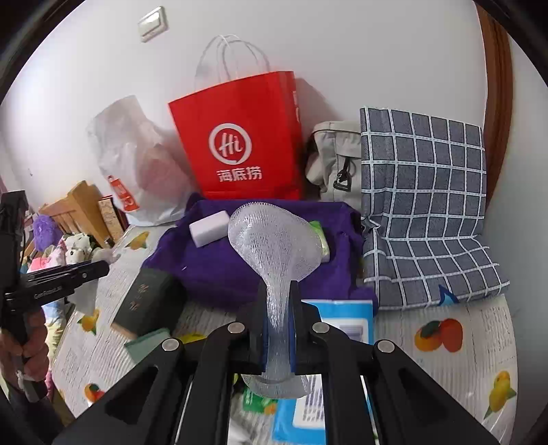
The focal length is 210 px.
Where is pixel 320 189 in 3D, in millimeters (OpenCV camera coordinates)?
(94, -97, 462)

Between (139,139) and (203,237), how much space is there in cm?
25.1

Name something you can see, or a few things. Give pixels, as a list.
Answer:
- clear foam net [274, 247]

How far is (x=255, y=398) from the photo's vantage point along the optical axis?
0.627 feet

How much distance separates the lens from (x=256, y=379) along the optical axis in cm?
8.7

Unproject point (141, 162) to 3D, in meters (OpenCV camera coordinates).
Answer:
(-0.284, -0.146, 0.357)

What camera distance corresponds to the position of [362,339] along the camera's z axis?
17.9 cm

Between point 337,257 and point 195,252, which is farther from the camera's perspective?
point 195,252

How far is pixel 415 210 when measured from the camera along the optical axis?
0.951 feet

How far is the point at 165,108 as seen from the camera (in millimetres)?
431

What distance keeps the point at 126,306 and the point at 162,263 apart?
119mm

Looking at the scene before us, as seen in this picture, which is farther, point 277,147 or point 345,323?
point 277,147

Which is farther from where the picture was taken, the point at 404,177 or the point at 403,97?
the point at 403,97

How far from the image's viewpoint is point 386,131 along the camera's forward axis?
25.4 cm

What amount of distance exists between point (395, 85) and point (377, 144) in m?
0.21

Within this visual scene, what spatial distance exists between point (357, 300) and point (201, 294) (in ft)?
0.69

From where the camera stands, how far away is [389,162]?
0.866 feet

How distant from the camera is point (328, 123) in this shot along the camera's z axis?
1.043 ft
